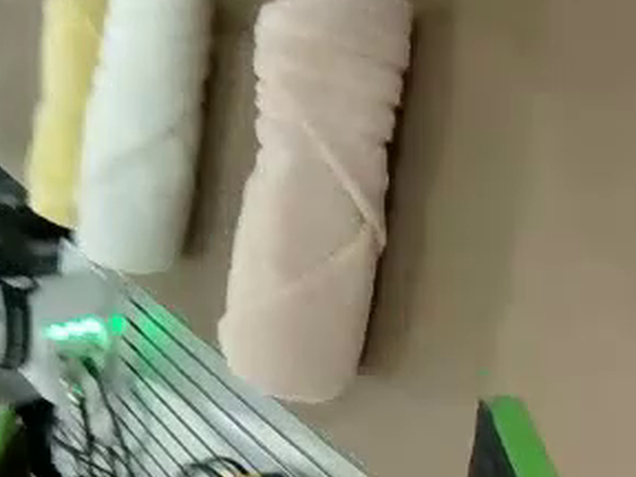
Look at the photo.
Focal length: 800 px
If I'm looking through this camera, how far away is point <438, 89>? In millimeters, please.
400 mm
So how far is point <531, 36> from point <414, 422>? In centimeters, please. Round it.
21 cm
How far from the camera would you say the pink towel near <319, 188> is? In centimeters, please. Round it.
39 cm
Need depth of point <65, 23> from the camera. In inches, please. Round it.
25 in
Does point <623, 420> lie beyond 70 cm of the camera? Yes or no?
No
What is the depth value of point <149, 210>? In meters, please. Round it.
0.56 m
